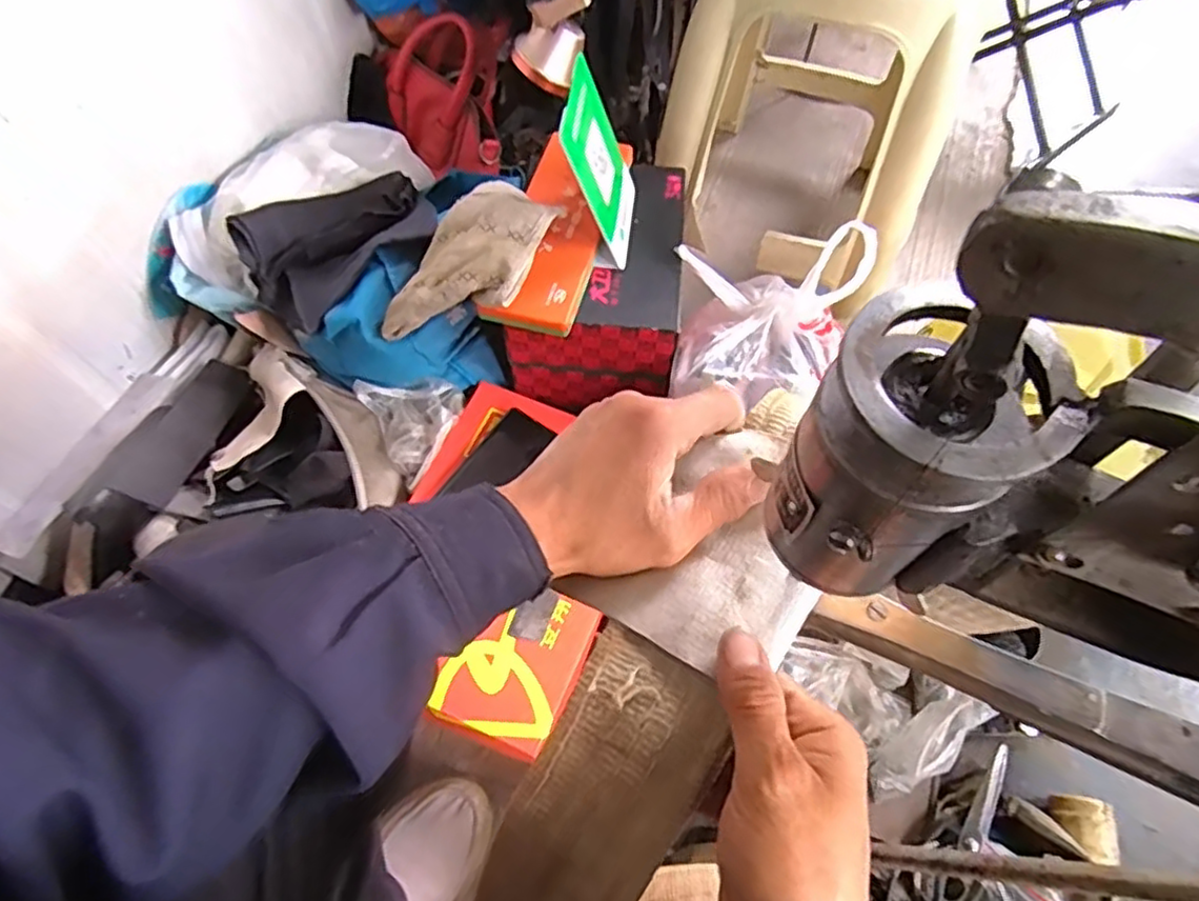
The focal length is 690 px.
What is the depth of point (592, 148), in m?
0.628
